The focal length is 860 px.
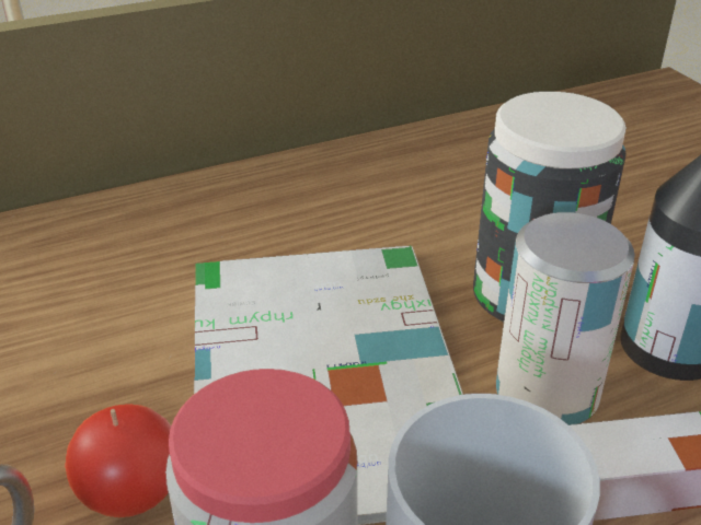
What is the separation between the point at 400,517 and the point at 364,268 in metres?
0.31

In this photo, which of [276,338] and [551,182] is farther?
[276,338]

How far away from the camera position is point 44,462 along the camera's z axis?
509mm

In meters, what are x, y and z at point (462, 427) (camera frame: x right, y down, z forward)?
(0.054, 0.080, 0.413)

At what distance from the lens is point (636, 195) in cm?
74.8

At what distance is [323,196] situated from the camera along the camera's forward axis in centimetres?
74.7

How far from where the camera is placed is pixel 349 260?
65.5cm

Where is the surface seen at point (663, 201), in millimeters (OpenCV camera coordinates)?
(190, -37, 518)

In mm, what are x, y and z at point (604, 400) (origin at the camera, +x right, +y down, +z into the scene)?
(163, 89, 548)

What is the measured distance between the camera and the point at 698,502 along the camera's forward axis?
1.564 feet

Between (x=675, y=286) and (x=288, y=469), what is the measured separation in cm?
30.3

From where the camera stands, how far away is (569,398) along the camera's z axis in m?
0.51

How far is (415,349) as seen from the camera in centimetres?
57.4

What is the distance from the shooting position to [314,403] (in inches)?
14.25

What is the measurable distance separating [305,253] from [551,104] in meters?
0.23

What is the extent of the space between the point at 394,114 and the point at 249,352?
1.262ft

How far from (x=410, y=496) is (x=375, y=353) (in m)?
0.16

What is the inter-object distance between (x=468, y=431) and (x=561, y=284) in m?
0.10

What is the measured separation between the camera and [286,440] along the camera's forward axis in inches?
13.60
